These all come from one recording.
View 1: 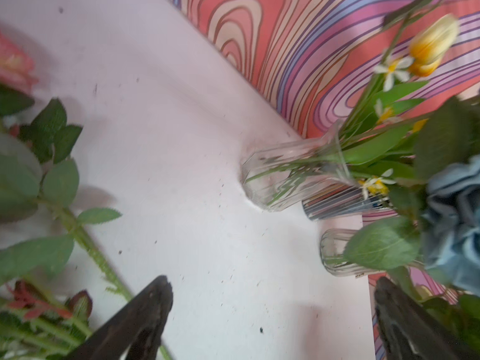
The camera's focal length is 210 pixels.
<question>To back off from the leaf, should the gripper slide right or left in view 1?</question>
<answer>left</answer>
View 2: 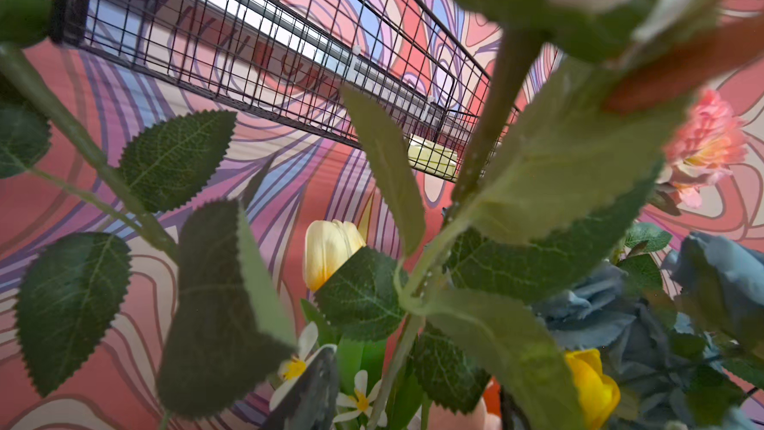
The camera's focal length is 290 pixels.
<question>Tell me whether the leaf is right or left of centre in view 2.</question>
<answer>left</answer>
